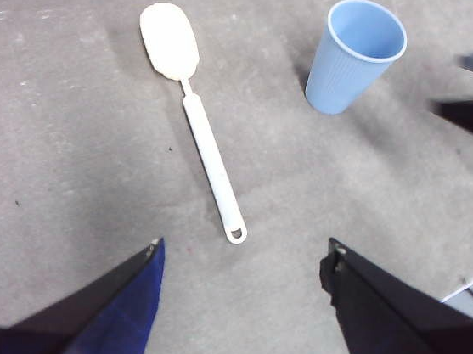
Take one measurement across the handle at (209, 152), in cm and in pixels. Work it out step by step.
Real span ~ 16.5 cm
Endpoints: (190, 93), (239, 242)
Span in pixels = sqrt((239 - 190)**2 + (242 - 93)**2) = 157 px
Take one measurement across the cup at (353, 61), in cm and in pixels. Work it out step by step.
Real span ~ 7.3 cm
Endpoints: (324, 30), (372, 81)
Span in pixels = sqrt((372 - 324)**2 + (81 - 30)**2) = 70 px
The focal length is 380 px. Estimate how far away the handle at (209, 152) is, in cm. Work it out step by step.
Distance = focal length * real span / span in pixels = 380 * 16.5 / 157 = 39.9 cm
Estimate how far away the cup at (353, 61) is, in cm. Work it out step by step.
Distance = focal length * real span / span in pixels = 380 * 7.3 / 70 = 39.6 cm
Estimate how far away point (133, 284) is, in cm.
10.2
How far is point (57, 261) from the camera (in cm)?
32.8
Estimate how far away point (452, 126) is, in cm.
49.1
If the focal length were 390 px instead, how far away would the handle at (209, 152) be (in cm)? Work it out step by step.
Distance = focal length * real span / span in pixels = 390 * 16.5 / 157 = 41.0 cm
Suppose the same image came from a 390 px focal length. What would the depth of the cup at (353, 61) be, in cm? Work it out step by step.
Distance = focal length * real span / span in pixels = 390 * 7.3 / 70 = 40.7 cm
